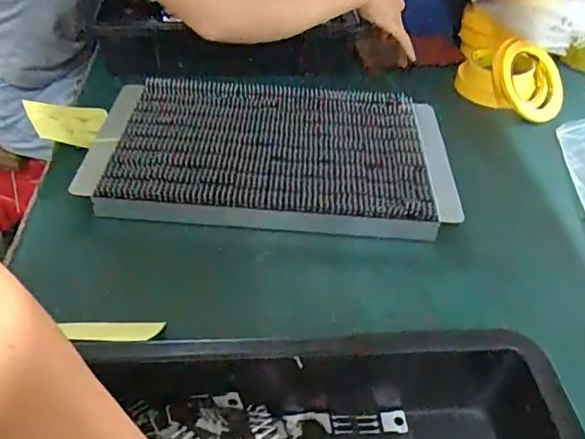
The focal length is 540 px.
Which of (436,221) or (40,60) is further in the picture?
(40,60)

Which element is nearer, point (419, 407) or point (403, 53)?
point (419, 407)

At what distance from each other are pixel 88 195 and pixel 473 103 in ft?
1.760

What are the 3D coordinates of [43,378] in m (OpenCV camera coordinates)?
(-0.118, 0.075, 0.253)

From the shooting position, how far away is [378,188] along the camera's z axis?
0.547 meters

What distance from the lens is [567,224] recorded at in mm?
557

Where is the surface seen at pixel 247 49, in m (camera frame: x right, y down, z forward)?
(-0.063, -0.235, 0.748)

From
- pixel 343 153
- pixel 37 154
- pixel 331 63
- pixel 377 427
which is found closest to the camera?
pixel 377 427

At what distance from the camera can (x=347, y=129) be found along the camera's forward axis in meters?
0.627

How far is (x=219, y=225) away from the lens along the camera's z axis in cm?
53.0

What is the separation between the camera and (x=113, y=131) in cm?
59.6

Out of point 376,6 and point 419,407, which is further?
point 376,6

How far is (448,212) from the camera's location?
1.719 ft

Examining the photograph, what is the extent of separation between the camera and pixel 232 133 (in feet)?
1.958

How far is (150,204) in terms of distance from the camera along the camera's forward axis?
515 millimetres

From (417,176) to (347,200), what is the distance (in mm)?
88

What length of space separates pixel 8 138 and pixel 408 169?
0.723 m

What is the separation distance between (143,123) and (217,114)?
0.083m

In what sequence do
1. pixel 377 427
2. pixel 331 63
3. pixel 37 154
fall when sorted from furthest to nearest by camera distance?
pixel 37 154 → pixel 331 63 → pixel 377 427

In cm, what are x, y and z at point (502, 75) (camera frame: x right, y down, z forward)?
(27.8, -19.1, 72.7)

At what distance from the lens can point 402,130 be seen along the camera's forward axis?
2.064 feet

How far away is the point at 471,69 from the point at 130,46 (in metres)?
0.504

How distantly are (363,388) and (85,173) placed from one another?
33.8 cm
